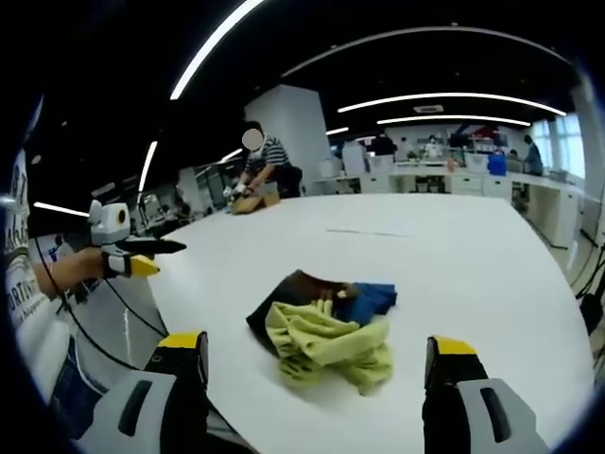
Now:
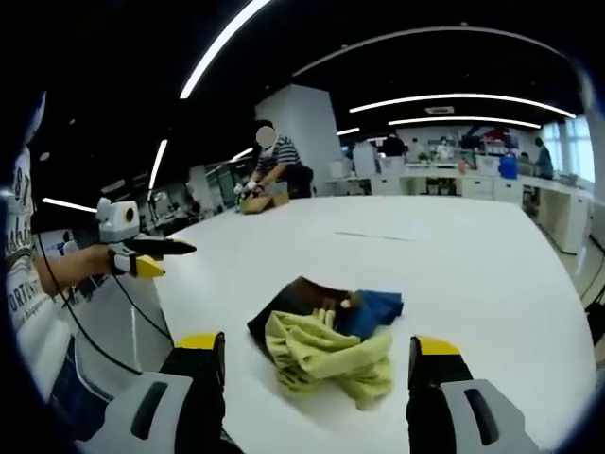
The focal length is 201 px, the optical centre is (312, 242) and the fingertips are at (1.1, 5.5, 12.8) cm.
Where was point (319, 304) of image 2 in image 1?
[316, 295]
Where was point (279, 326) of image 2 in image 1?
[280, 317]
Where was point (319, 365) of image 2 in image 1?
[321, 351]
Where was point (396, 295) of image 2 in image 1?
[390, 286]
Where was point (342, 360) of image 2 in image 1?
[344, 346]
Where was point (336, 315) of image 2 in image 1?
[334, 304]
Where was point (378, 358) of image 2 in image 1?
[377, 345]
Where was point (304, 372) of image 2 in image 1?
[308, 358]
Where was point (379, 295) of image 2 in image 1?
[374, 287]
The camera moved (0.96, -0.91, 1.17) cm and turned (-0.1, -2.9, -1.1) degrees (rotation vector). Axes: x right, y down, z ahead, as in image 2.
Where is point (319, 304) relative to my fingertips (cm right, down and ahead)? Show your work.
Same point in image 1: (316, 295)
Lens distortion: small
Without the rotation = (316, 295) rotated by (0.1, 2.9, 1.1) degrees = (325, 295)
Shift in y = 295 - 304 = -9 px, too small to triangulate
Depth ≈ 25.5 cm
Right of the camera ≈ 0.9 cm
Down from the camera ≈ 8.1 cm
Offset = (right, down, depth) - fingertips = (0.9, 8.1, 25.5) - (1.1, 5.5, 12.8) = (-0.2, 2.6, 12.7) cm
Between the fingers? no
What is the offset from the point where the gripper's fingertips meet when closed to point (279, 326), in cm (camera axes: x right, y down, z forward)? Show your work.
Same point in image 1: (280, 317)
Lens distortion: small
Without the rotation = (280, 317) rotated by (0.1, 2.9, 1.1) degrees = (289, 316)
Shift in x = 289 - 279 = 10 px
Pixels from centre = 289 - 312 = -23 px
Depth = (focal length * move right - pixels from centre * move ahead) / shift = (201 * 0.96 - (-23) * 1.17) / 10 = (192.96 - (-26.91)) / 10 = 219.87 / 10 = 22.0 cm
Right of the camera ≈ -3.9 cm
Down from the camera ≈ 9.9 cm
Offset = (right, down, depth) - fingertips = (-3.9, 9.9, 22.0) - (1.1, 5.5, 12.8) = (-5.0, 4.4, 9.2) cm
Between the fingers? no
